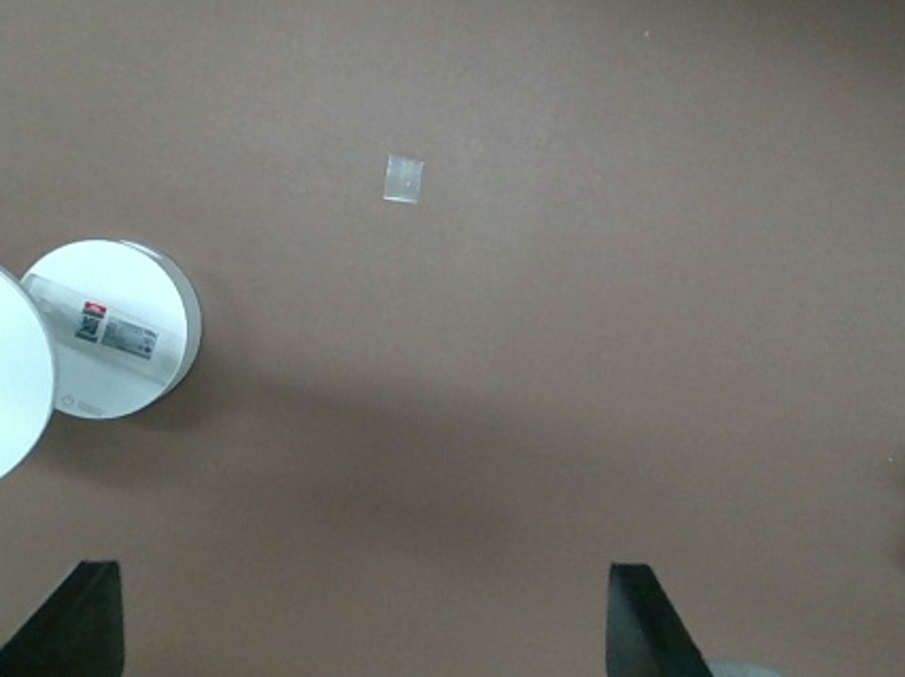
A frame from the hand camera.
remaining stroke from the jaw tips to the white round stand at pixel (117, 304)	37.1 centimeters.
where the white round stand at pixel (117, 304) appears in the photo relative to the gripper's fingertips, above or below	Above.
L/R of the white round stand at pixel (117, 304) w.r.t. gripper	Left.
